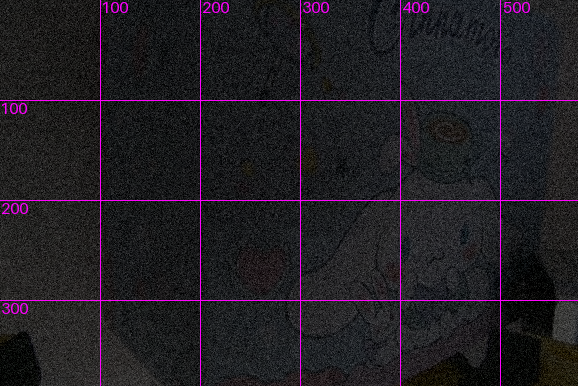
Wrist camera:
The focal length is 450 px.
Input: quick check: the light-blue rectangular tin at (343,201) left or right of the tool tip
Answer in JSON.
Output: {"result": "right"}
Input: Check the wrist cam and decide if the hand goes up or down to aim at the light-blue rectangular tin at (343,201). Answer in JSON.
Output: {"result": "up"}
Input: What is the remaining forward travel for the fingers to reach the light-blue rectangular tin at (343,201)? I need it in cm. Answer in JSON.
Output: {"result_cm": 3.8}
